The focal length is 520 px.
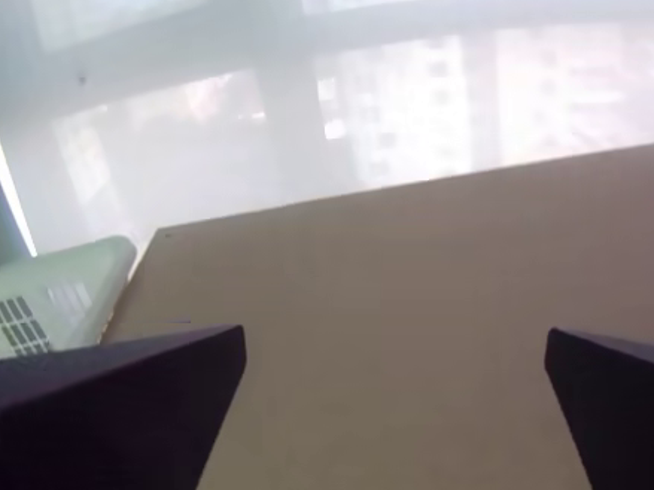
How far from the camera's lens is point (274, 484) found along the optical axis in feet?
0.949

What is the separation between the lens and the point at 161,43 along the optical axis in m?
0.719

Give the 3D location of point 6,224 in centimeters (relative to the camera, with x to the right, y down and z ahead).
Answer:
(-64.7, -3.0, 88.9)

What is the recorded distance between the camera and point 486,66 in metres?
0.723

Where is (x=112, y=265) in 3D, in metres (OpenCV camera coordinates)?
(-0.240, 0.026, 0.538)

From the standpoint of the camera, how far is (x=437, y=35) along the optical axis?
27.67 inches

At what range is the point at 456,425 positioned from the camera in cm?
29.9

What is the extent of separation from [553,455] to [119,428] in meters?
0.268

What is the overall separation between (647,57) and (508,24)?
260 mm

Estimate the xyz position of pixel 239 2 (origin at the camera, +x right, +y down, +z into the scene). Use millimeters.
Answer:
(-137, -351, 687)

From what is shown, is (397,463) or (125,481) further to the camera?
(397,463)

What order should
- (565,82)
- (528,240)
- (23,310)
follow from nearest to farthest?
(528,240), (23,310), (565,82)

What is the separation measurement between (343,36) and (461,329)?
50.5 cm

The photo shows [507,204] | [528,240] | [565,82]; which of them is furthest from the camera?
[565,82]

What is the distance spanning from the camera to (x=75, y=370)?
0.065 metres

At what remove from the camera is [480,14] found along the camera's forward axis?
68.2 centimetres

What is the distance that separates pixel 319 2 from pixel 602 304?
566mm

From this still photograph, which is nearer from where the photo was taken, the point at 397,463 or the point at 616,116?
the point at 397,463

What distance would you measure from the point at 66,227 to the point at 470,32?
2.577ft

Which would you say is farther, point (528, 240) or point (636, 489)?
point (528, 240)

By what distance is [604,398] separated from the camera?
7.9cm

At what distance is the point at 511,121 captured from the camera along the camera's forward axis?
764 mm

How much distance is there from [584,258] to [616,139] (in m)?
0.492
